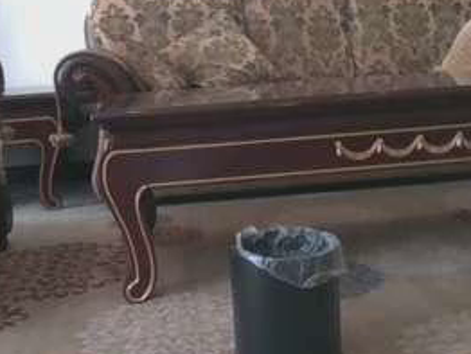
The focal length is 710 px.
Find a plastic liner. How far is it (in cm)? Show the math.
Location: (313, 261)
Endpoints: (243, 257), (342, 257)
Apparent size = 342 − 243 = 99 px
Real size ≈ 19.3 cm
Distance from the camera = focal length × real size ÷ apparent size = 710 × 19.3 ÷ 99 = 138.4 cm
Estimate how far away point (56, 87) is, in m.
2.89
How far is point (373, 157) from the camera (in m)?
1.84
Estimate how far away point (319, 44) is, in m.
3.52
